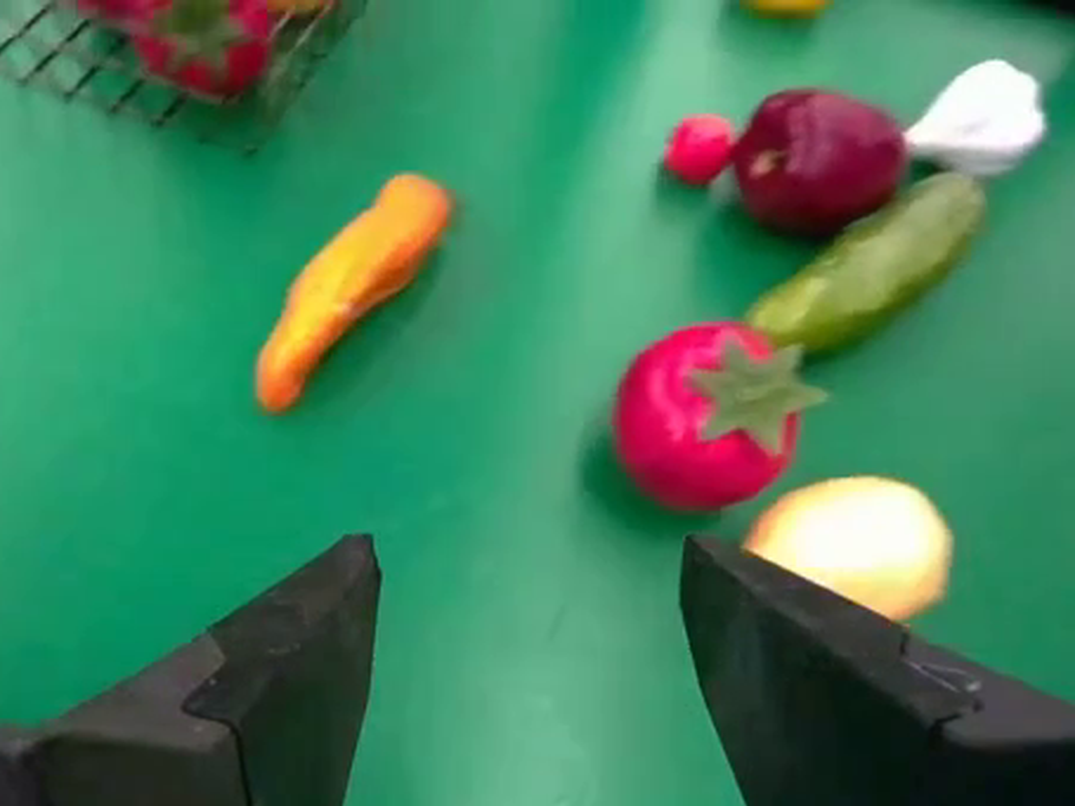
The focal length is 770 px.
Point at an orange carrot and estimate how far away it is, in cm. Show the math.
Pixel: (365, 268)
Edge pixels: (314, 260), (365, 310)
Apparent size = √((365 - 314)² + (310 - 260)²) = 71 px
Real size ≈ 3.0 cm
Distance from the camera = focal length · real size / apparent size = 770 · 3.0 / 71 = 32.5 cm
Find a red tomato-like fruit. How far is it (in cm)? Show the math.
Pixel: (709, 400)
Edge pixels: (664, 501), (753, 329)
Apparent size = √((753 - 664)² + (501 - 329)²) = 194 px
Real size ≈ 7.0 cm
Distance from the camera = focal length · real size / apparent size = 770 · 7.0 / 194 = 27.8 cm
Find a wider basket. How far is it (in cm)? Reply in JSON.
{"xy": [27, 39], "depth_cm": 40.7}
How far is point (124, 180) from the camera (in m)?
0.367
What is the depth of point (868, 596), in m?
0.251
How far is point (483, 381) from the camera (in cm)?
33.2
